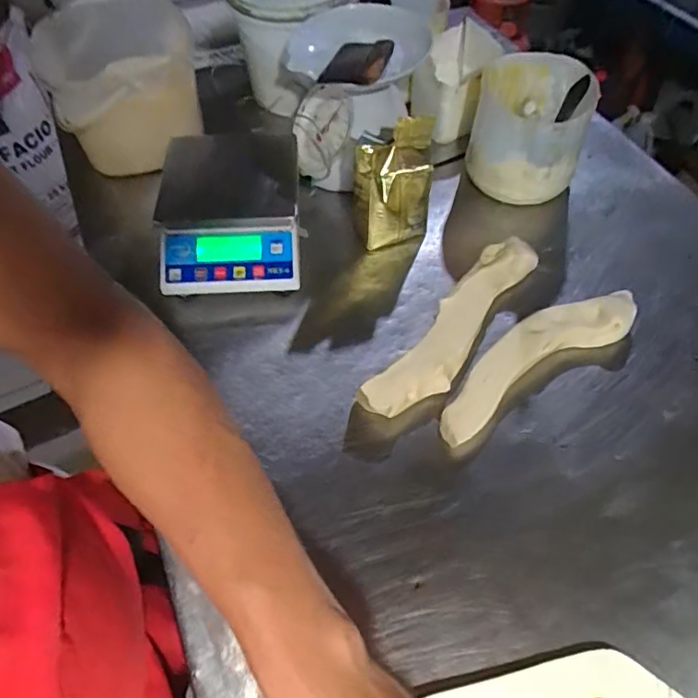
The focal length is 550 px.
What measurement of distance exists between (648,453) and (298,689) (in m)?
0.474

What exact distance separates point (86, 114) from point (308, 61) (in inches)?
12.97

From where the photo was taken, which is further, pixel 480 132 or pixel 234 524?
pixel 480 132

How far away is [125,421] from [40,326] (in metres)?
0.067

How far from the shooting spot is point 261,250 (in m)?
0.713

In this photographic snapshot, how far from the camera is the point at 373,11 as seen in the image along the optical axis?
81.2 centimetres

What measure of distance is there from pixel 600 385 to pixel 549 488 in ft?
0.500

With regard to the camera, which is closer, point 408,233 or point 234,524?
point 234,524

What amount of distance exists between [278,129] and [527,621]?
2.493 ft

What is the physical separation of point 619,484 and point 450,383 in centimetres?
20.1

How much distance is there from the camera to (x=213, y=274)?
69.4 cm

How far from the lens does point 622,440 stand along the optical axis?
1.965ft

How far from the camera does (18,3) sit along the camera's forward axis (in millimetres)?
1726

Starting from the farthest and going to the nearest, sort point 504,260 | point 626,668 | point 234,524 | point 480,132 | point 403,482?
point 480,132, point 504,260, point 403,482, point 626,668, point 234,524

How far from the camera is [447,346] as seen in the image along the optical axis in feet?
2.171

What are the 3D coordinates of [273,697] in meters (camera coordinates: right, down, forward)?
(-0.037, 0.171, 0.271)

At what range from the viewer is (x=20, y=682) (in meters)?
0.270

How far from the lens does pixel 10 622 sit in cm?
26.8

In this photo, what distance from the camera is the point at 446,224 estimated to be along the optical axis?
82.9 centimetres

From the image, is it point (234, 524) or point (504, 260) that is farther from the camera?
point (504, 260)

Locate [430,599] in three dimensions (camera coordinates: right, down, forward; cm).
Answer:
(7.7, 23.7, 52.6)

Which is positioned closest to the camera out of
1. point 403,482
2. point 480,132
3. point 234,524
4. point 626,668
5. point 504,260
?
point 234,524

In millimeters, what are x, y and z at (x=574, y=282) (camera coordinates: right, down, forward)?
(302, -89, 742)
